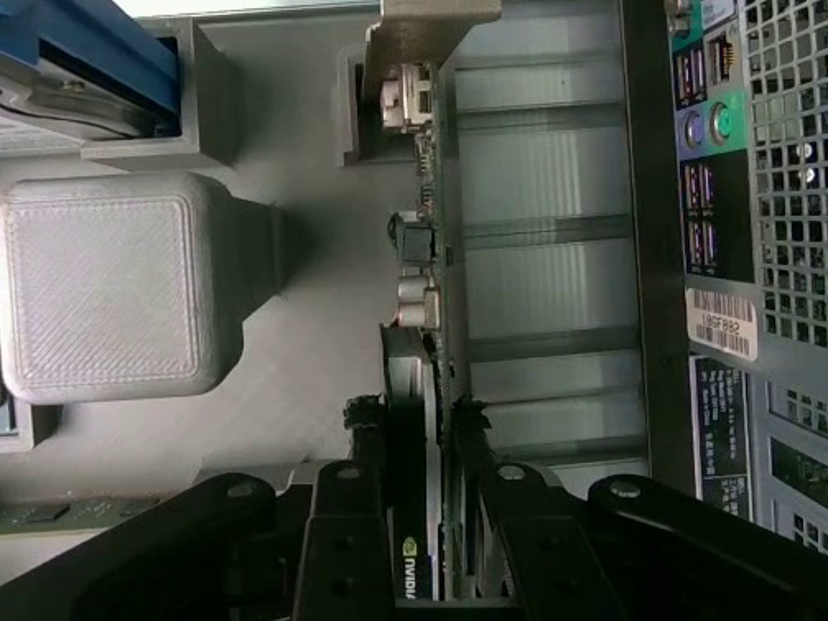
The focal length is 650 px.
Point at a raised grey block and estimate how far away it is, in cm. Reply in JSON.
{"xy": [112, 285], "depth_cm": 8.0}
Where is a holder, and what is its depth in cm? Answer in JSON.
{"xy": [209, 102], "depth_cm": 19.2}
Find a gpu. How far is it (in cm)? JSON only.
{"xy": [428, 251], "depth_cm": 15.4}
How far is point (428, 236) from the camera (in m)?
0.153
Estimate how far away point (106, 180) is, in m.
0.081
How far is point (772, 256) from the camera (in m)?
0.168
